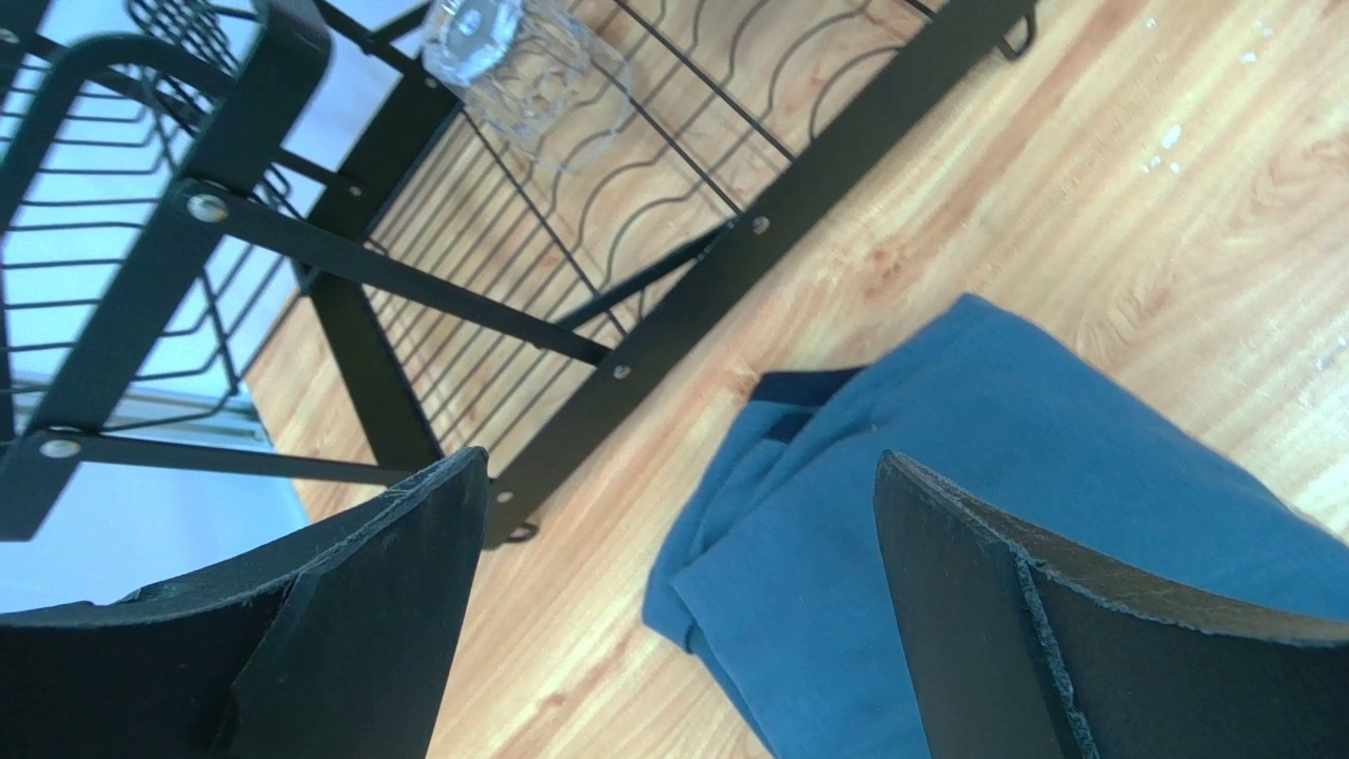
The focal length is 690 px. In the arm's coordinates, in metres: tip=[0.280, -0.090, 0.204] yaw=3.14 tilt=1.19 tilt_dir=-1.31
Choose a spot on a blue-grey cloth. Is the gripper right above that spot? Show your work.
Blue-grey cloth: pixel (981, 399)
Spot straight below the gripper: (912, 514)
Offset right in the picture ≈ 0.039 m
Offset up in the picture ≈ 0.041 m
Picture right, in the arm's axes = (cos(yaw), sin(yaw)) = (cos(3.14), sin(3.14)) = (-1.000, 0.002)
Picture up, in the arm's axes = (-sin(yaw), cos(yaw)) = (-0.002, -1.000)
Move = offset right × picture right + offset up × picture up = 0.039 × (-1.000, 0.002) + 0.041 × (-0.002, -1.000) = (-0.039, -0.041) m
Target = tip + move = (0.280, -0.090) + (-0.039, -0.041) = (0.241, -0.131) m
Distance to move = √((-0.039)² + (-0.041)²) = 0.057 m
Lined up (within 0.02 m)? 0.057 ≥ 0.02, so no
